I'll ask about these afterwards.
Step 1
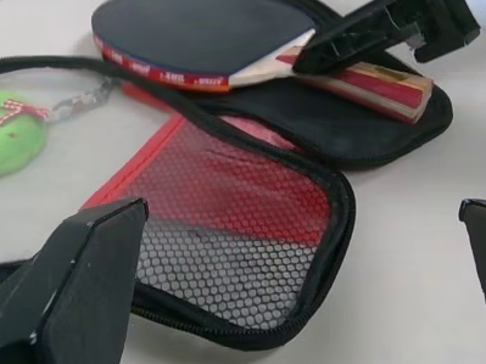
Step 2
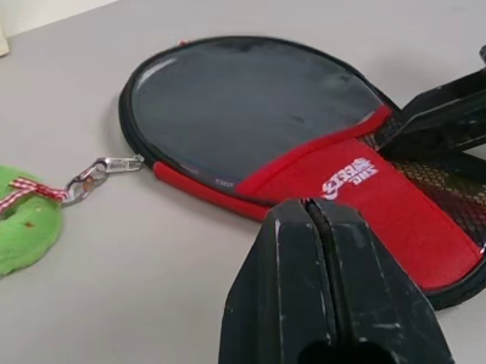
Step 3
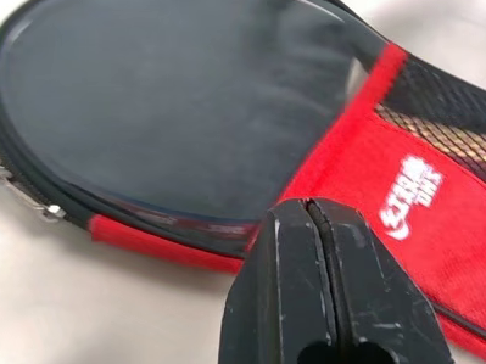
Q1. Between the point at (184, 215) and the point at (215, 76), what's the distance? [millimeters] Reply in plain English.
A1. Around 72 millimeters.

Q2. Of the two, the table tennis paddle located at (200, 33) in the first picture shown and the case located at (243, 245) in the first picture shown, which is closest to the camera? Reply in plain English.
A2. the case

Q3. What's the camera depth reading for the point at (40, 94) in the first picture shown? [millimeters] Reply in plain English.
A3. The depth is 294 millimeters.

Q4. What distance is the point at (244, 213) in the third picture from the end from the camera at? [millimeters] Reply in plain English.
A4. It's roughly 221 millimeters from the lens.

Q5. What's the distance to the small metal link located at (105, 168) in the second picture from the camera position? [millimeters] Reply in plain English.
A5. Maybe 267 millimeters.

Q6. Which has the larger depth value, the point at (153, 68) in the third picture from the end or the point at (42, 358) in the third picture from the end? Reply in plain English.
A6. The more distant is the point at (153, 68) in the third picture from the end.

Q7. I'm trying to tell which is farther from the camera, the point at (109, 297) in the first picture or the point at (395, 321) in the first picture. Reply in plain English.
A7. The point at (395, 321) in the first picture sits farther back.

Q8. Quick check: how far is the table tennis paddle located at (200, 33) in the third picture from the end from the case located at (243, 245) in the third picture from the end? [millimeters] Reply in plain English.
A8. Roughly 175 millimeters in a straight line.

